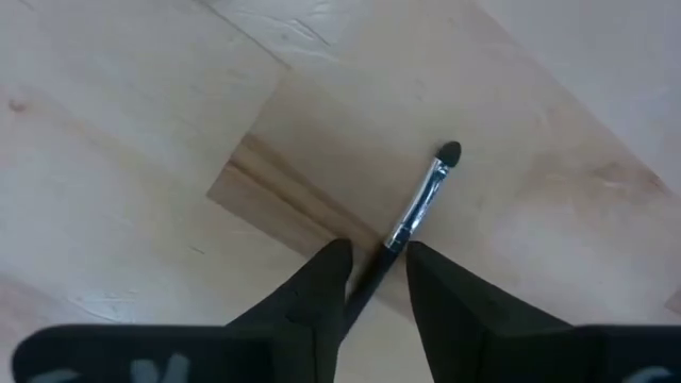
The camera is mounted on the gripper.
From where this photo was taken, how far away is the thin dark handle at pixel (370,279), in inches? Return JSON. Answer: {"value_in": 4.0}
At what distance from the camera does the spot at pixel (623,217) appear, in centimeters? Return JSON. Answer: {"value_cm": 10.9}
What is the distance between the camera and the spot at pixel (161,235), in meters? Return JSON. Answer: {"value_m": 0.092}
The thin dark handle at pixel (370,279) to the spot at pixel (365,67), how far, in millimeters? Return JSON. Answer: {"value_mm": 59}
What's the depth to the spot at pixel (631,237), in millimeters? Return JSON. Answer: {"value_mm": 112}
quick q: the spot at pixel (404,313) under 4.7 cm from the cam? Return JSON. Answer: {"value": false}
